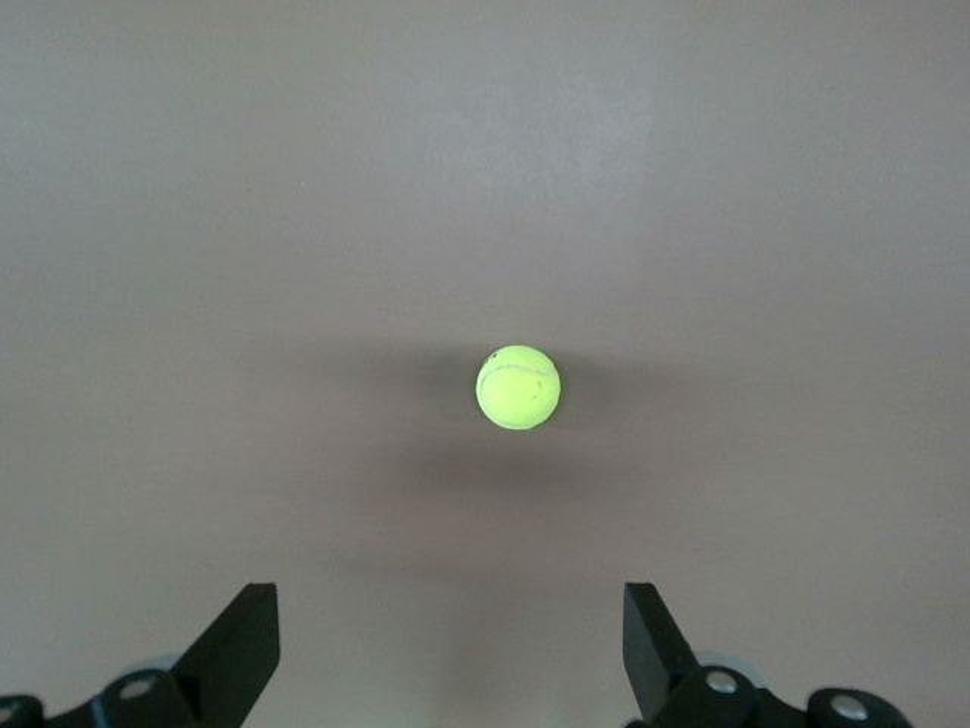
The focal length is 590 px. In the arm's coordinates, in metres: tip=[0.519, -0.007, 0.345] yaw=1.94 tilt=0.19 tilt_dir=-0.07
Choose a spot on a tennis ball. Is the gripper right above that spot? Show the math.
Tennis ball: at (517, 387)
Going straight down, the gripper lands at: (507, 351)
Gap right in the picture ≈ 0.009 m
Gap up in the picture ≈ -0.025 m
Picture right, in the arm's axes = (cos(yaw), sin(yaw)) = (cos(1.94), sin(1.94)) = (-0.361, 0.933)
Picture up, in the arm's axes = (-sin(yaw), cos(yaw)) = (-0.933, -0.361)
Move = gap right × picture right + gap up × picture up = 0.009 × (-0.361, 0.933) + (-0.025) × (-0.933, -0.361) = (0.020, 0.017) m
Target = tip + move = (0.519, -0.007) + (0.020, 0.017) = (0.539, 0.010) m
Distance to move = √(0.020² + 0.017²) = 0.026 m
Lined up (within 0.02 m)? 0.026 ≥ 0.02, so no
